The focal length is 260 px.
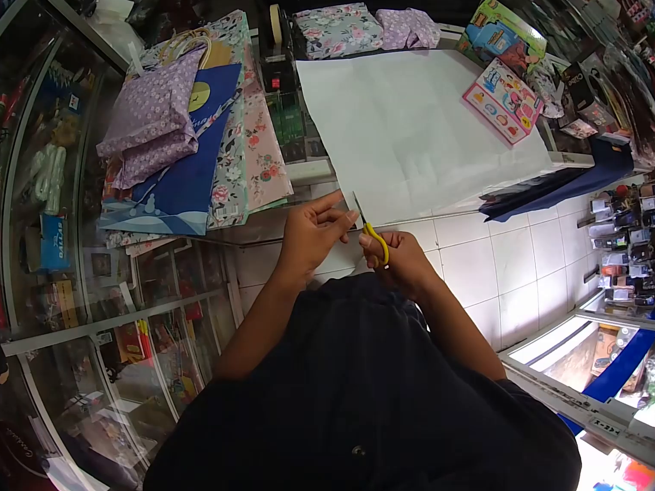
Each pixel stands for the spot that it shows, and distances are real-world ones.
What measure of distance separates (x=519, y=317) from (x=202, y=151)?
1984 millimetres

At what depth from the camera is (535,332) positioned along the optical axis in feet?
4.68

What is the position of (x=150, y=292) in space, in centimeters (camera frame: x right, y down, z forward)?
(-63.8, 17.6, 78.6)

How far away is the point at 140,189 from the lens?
0.38 meters

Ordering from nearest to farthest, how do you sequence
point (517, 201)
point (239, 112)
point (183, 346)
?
point (239, 112) < point (183, 346) < point (517, 201)

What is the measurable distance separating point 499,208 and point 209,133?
1254 mm

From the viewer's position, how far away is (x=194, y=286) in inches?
41.06

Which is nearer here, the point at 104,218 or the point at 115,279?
the point at 104,218

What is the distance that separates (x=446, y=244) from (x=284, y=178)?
52.59 inches

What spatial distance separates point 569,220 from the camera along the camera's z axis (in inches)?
56.83

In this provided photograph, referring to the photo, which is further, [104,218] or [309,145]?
[309,145]

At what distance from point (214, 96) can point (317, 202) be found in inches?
10.99

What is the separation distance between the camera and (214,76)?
39.2 centimetres

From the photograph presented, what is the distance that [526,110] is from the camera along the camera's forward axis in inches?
13.67

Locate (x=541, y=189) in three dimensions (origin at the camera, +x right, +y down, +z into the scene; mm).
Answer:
(784, -200, 710)

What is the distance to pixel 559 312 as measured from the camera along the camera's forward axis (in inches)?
55.47

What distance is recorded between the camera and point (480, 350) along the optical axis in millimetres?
336

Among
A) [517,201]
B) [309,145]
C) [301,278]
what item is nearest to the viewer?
[301,278]

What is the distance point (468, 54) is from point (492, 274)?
4.709 feet

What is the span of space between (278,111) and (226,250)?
2.813ft

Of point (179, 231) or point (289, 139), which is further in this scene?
point (289, 139)

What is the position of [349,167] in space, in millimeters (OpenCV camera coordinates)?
(34, -117, 384)

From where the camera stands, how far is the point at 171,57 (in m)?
0.40
